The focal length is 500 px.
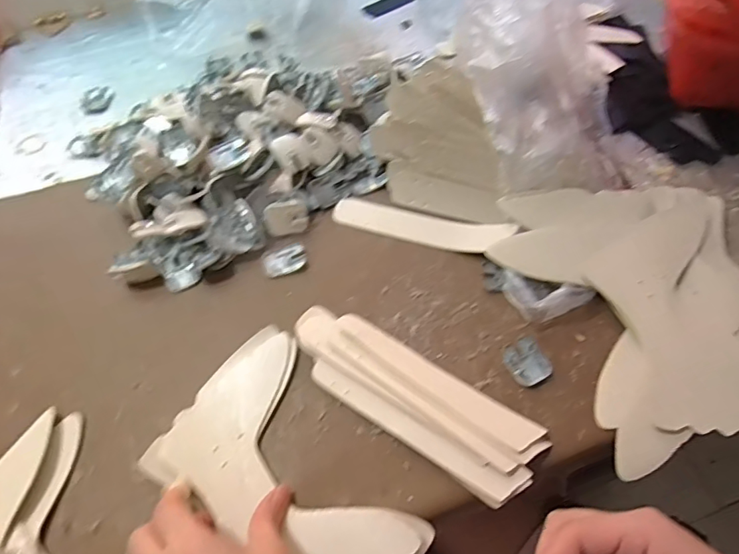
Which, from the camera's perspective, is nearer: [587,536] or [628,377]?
[587,536]

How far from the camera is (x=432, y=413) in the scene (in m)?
0.376

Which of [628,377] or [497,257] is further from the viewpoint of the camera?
[497,257]

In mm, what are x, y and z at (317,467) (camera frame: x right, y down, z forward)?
(-39, 147, 383)

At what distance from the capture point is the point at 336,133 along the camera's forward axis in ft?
1.787

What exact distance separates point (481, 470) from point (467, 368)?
0.282 feet

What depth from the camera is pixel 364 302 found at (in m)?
0.457

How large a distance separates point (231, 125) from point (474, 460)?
420 millimetres

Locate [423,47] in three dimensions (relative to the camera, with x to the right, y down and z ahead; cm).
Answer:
(7.3, -30.0, 66.3)

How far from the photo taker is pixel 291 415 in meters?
0.405

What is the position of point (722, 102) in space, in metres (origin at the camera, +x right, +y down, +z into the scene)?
(0.384, -0.190, 0.526)

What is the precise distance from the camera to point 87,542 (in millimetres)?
373

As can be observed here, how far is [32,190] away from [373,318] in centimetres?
41.7

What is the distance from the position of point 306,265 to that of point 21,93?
0.482 m

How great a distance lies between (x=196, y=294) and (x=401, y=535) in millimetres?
283

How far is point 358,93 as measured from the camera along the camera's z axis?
0.580m

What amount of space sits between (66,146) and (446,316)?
488 millimetres

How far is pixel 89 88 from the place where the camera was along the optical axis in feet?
2.148

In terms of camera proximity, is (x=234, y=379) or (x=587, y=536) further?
(x=234, y=379)

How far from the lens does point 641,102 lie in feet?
1.803

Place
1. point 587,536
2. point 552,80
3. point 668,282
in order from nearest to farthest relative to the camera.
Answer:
1. point 587,536
2. point 668,282
3. point 552,80

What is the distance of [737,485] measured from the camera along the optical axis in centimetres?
98.0

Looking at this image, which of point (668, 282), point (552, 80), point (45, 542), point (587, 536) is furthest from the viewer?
point (552, 80)
